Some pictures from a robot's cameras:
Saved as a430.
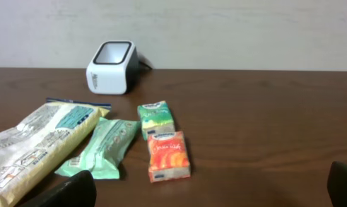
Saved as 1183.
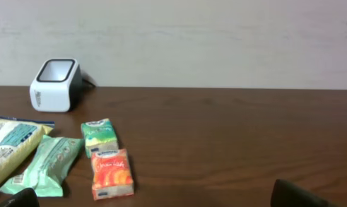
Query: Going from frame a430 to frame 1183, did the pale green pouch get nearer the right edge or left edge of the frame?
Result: left edge
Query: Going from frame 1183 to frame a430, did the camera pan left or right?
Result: left
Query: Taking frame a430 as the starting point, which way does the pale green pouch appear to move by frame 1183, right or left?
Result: left
